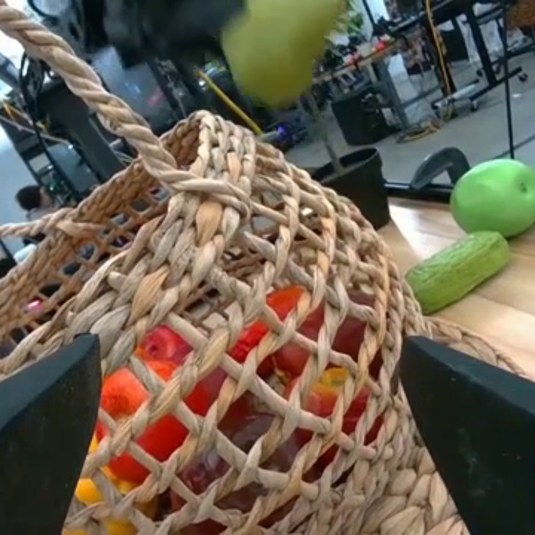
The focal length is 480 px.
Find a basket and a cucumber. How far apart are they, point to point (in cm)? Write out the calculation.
Basket: pixel (211, 228), depth ≈ 18.9 cm
Cucumber: pixel (449, 274), depth ≈ 43.6 cm
Difference across the image ≈ 21.7 cm
Depth difference = 43.6 - 18.9 = 24.7 cm
Distance = sqrt(difference across the image^2 + depth difference^2) = sqrt(21.7^2 + 24.7^2) = 32.9 cm
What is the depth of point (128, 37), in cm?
39.5
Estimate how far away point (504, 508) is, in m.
0.076
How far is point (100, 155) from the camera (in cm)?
77.0
